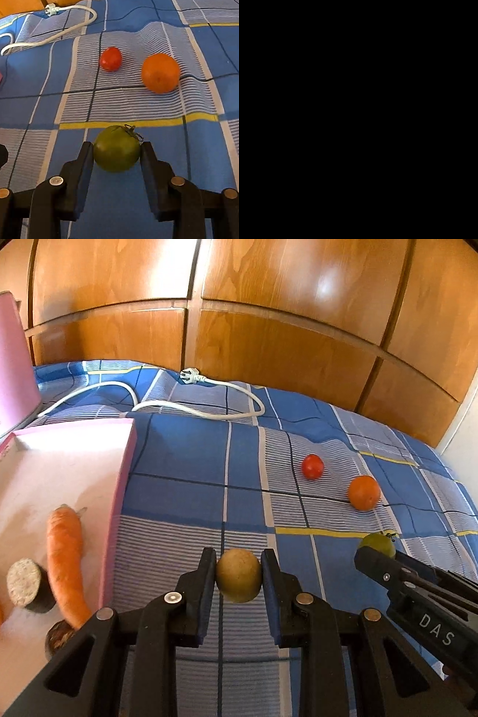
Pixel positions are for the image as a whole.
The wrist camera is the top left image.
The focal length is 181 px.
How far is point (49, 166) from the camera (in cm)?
15.8
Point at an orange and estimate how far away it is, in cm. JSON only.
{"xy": [160, 73], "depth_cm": 16.1}
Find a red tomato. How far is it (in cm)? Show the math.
Location: (111, 59)
Endpoints: (111, 46), (111, 71)
Apparent span = 71 - 46 = 25 px
Physical span: about 3.0 cm
Depth = focal length * physical span / apparent span = 181 * 3.0 / 25 = 21.7 cm
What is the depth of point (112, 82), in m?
0.207
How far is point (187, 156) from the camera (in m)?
0.134
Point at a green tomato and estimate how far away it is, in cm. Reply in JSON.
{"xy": [116, 148], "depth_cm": 10.7}
